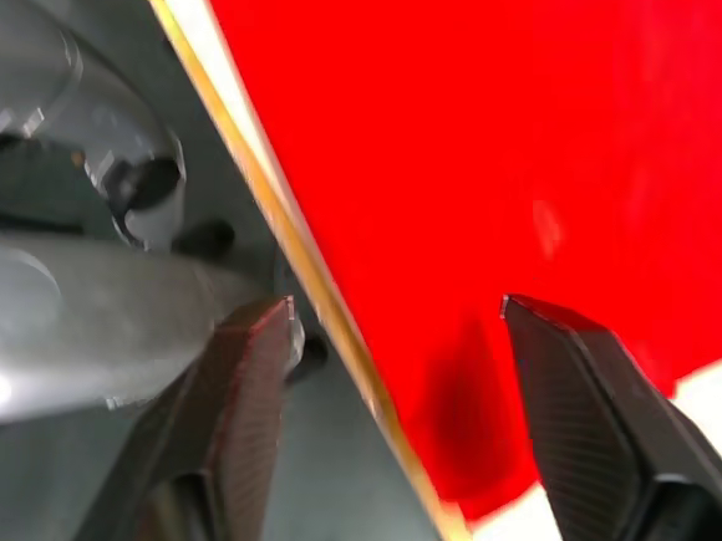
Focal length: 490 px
For this image, determine the depth of the spot at pixel <438, 197>. Reply in plain English.
=> Seen from the camera, the spot at pixel <438, 197> lies at a depth of 12.4cm.
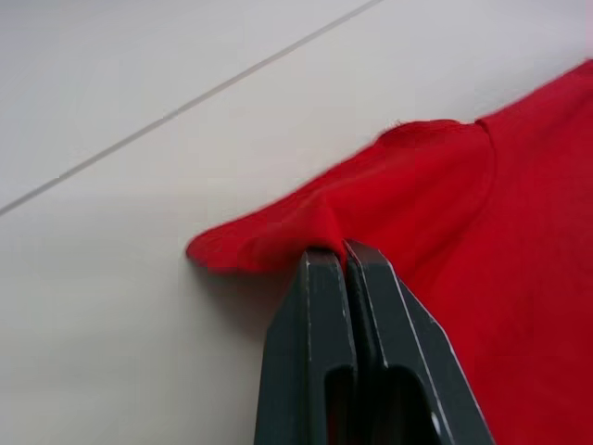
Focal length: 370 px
For this image, determine the depth of the spot at pixel <134, 125>. Reply in plain English.
=> Seen from the camera, the spot at pixel <134, 125> lies at a depth of 18.9cm.
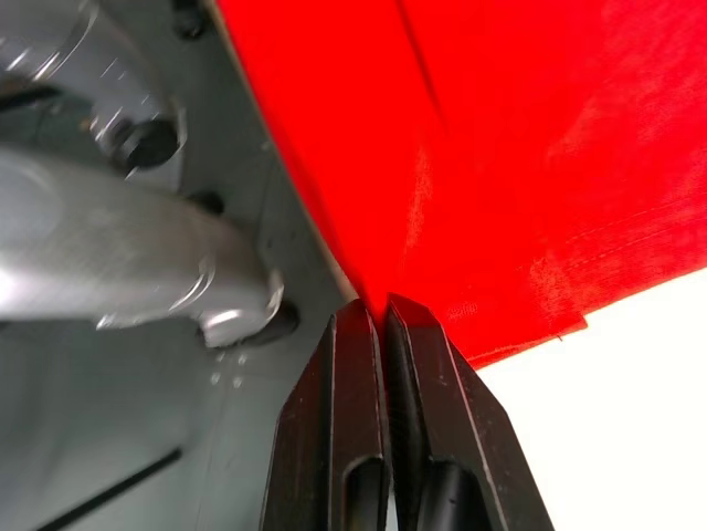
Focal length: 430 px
For this image, determine the depth of the spot at pixel <200, 222>. Reply in plain English.
=> Seen from the camera, the spot at pixel <200, 222> lies at a depth of 33.9cm.
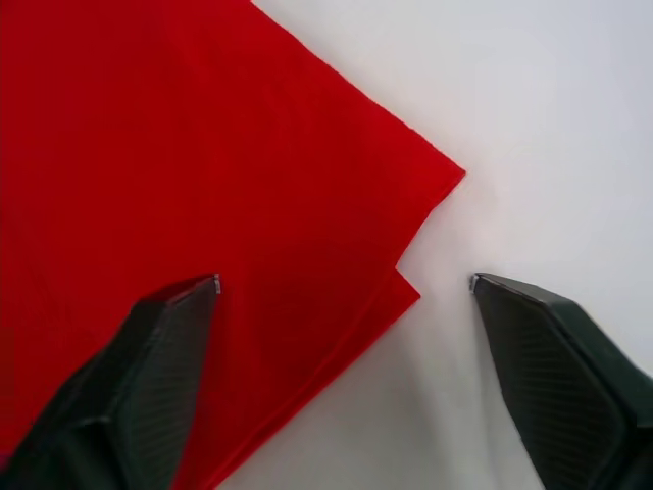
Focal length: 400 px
For this image, determine the depth of the spot at pixel <277, 284>. Reply in plain English.
=> Seen from the camera, the spot at pixel <277, 284> lies at a depth of 9.7cm.
